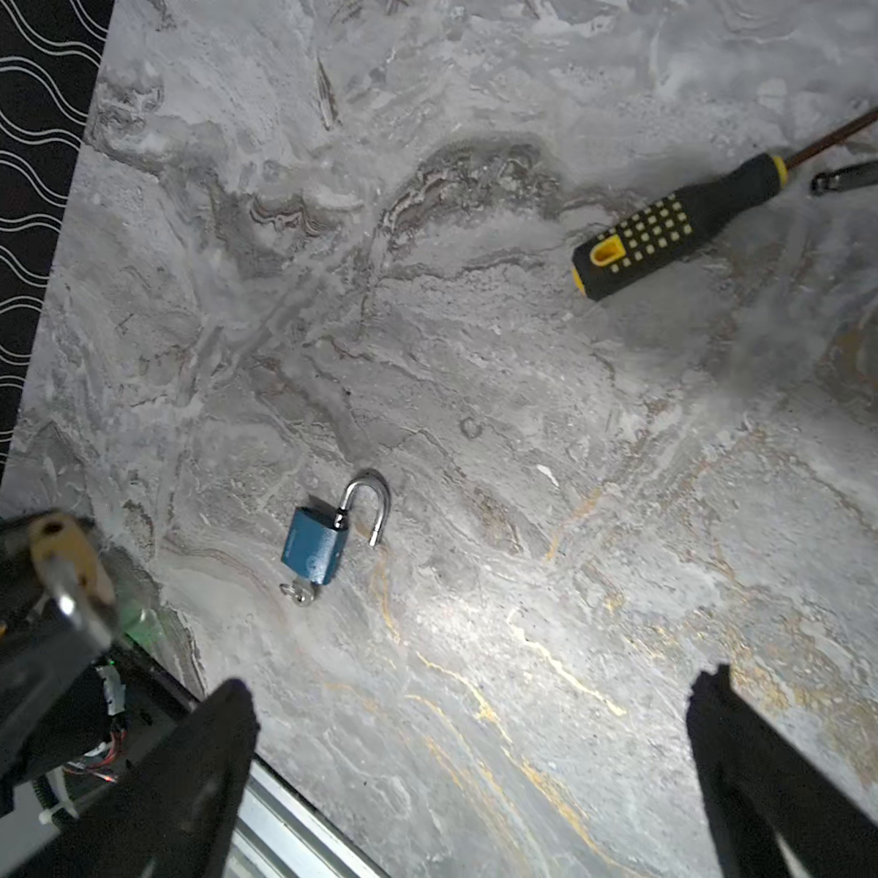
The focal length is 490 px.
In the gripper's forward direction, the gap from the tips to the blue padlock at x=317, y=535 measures 18.3 centimetres.
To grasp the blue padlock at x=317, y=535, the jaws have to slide left.
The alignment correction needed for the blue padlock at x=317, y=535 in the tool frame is 9.3 centimetres left and 10.5 centimetres down.
